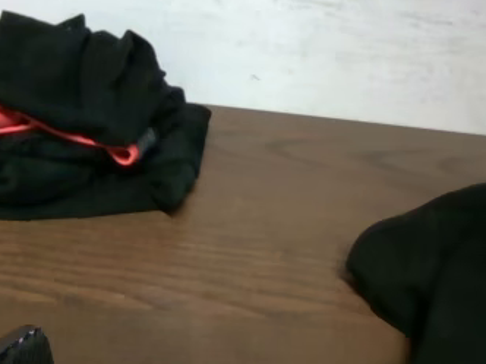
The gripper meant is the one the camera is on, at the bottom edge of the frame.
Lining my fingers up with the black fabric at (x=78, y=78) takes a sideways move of 5.8 inches to the left.
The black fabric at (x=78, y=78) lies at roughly 14.6 inches from the camera.
